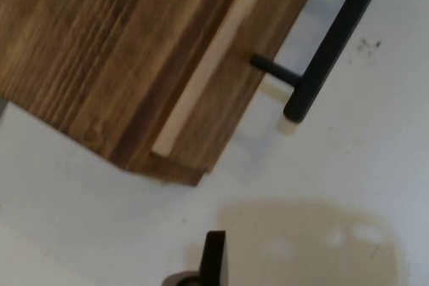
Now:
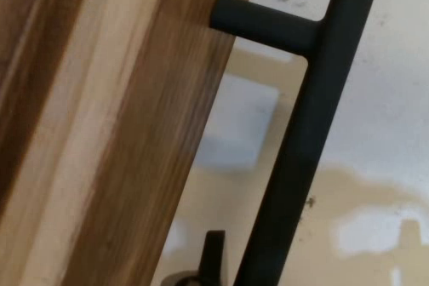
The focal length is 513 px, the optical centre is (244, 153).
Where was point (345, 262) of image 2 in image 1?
[390, 80]
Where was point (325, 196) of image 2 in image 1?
[386, 42]
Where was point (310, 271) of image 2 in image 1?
[369, 83]
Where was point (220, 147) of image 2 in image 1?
[329, 8]
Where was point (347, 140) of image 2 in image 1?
[406, 12]
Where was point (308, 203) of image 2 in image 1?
[375, 45]
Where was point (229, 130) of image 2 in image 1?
out of view
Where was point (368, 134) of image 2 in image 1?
[419, 9]
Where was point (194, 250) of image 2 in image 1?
[303, 64]
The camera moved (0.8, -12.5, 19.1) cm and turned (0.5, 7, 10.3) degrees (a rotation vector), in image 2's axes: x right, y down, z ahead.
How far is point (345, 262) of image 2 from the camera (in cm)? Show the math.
Match in image 1: (390, 80)
Lens distortion: small
Without the rotation = (390, 80) rotated by (-0.5, -7, -10.3) degrees = (310, 68)
Disparity in y = 68 − 262 = -194 px
Pixels from centre = 68 − 153 = -85 px
Depth = (focal length × move down − pixels from centre × move ahead) ÷ disparity = (513 × (-12.5) − (-85) × 19.1) ÷ (-194) = (-6412.5 − (-1623.5)) ÷ (-194) = -4789 ÷ (-194) = 24.7 cm
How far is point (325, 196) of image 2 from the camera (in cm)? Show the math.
Match in image 1: (386, 42)
Lens distortion: small
Without the rotation = (386, 42) rotated by (-0.5, -7, -10.3) degrees = (300, 32)
Disparity in y = 32 − 196 = -164 px
Pixels from centre = 32 − 153 = -121 px
Depth = (focal length × move down − pixels from centre × move ahead) ÷ disparity = (513 × (-12.5) − (-121) × 19.1) ÷ (-164) = (-6412.5 − (-2311.1)) ÷ (-164) = -4101.4 ÷ (-164) = 25.0 cm
